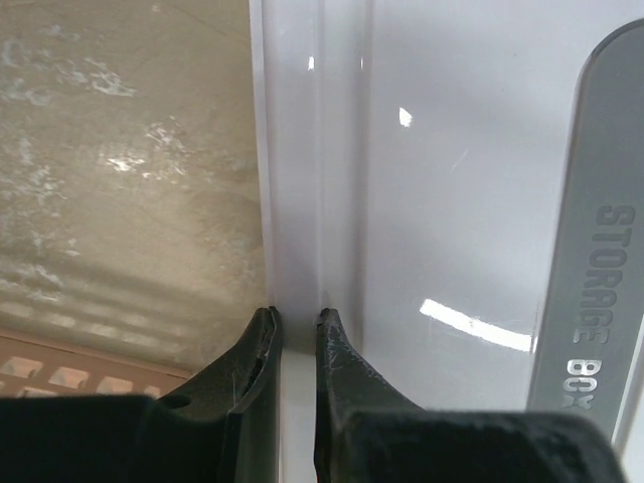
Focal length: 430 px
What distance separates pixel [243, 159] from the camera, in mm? The depth is 208 millimeters.
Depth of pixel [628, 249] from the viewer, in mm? The camera is 133 millimeters from pixel [628, 249].
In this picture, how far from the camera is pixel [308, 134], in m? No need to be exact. 0.12 meters or so.
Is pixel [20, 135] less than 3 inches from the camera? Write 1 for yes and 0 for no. 0
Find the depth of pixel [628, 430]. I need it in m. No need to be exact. It's roughly 0.15 meters from the lens.
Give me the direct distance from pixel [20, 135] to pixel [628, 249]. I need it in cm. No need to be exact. They're about 24 centimeters apart.
